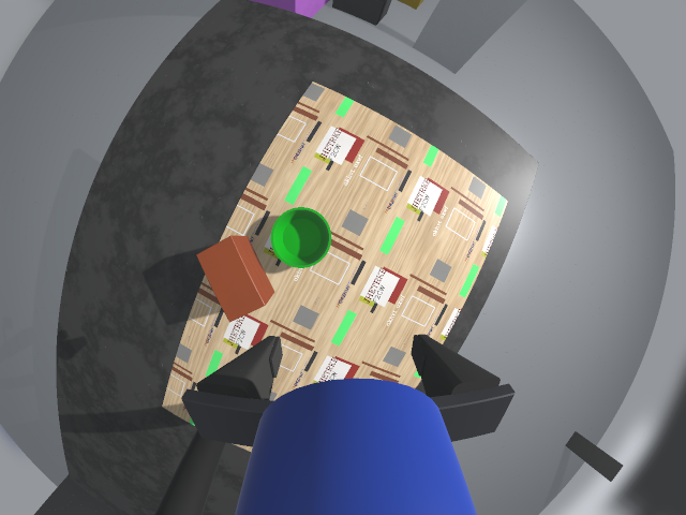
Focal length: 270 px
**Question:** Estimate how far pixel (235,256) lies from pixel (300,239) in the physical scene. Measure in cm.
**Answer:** 11.4

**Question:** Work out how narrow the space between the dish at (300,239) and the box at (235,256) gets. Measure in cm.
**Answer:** 3.0

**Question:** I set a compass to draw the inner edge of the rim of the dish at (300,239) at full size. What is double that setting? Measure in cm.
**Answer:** 7.7

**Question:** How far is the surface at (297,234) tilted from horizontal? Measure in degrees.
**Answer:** 0

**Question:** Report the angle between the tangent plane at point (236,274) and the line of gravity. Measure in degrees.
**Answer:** 90

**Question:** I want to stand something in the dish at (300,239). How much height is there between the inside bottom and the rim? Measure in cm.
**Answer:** 2.7

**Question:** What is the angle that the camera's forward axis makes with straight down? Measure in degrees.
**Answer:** 7

